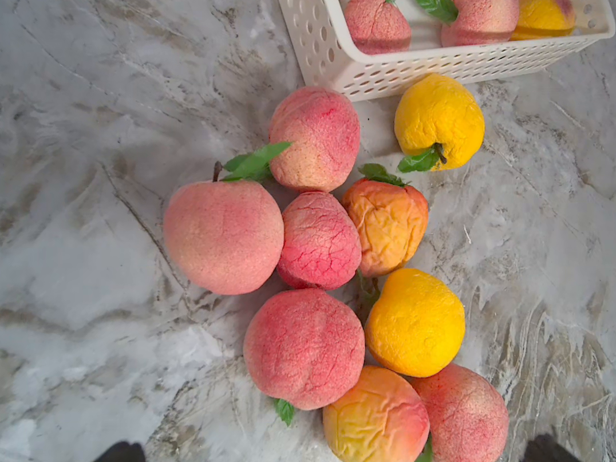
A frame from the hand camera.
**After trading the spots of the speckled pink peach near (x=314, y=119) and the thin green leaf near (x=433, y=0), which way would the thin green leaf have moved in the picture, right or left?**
Left.

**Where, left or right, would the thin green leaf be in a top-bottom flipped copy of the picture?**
Right.

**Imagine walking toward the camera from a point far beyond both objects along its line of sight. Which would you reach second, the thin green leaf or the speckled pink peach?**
The speckled pink peach.

